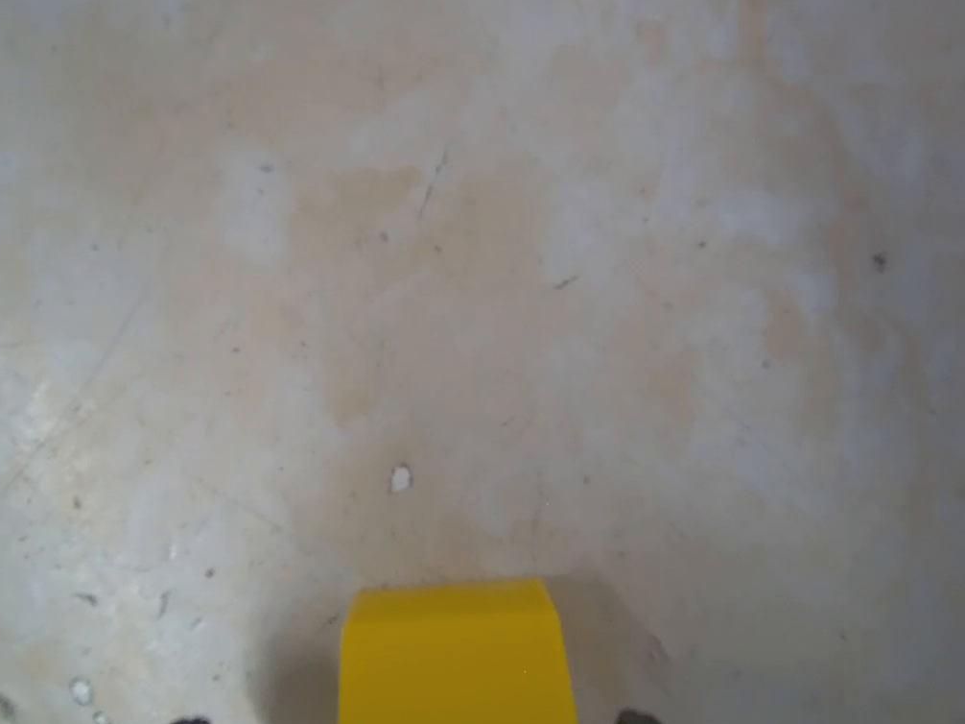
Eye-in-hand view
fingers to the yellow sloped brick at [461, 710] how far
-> 14 millimeters
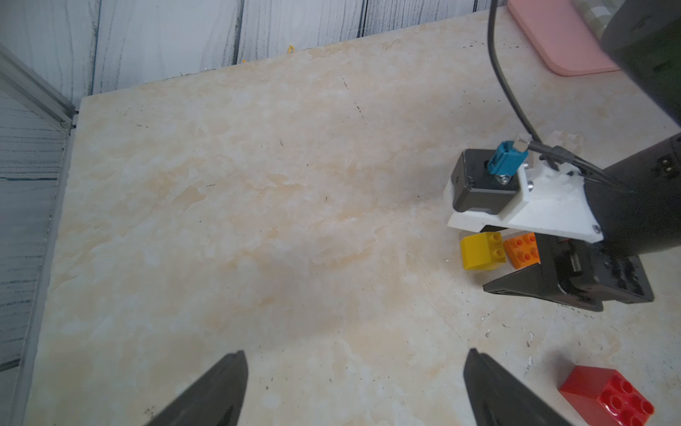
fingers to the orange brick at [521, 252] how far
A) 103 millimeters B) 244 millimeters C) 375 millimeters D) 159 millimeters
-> B
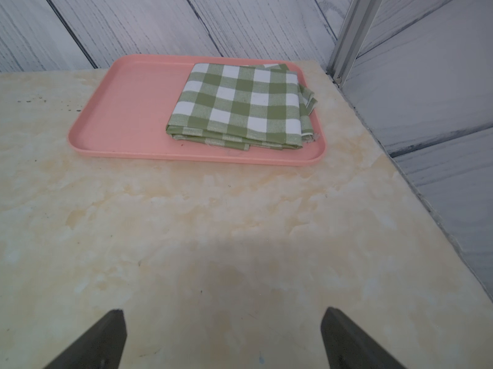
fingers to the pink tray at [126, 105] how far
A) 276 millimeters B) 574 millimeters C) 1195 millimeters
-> A
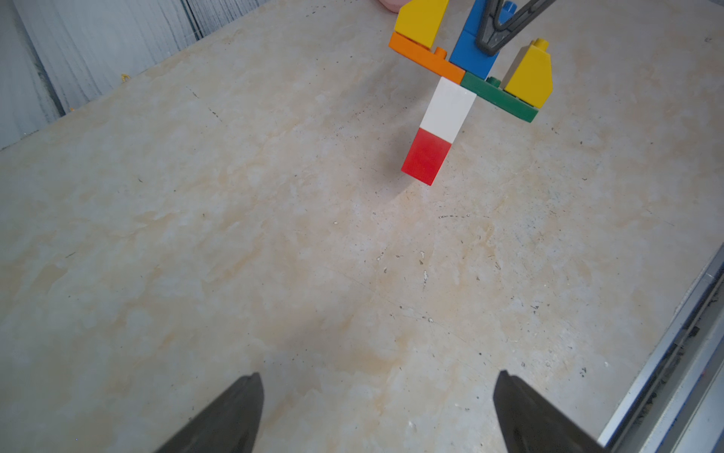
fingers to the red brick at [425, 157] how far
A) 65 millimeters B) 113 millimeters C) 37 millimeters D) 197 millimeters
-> D
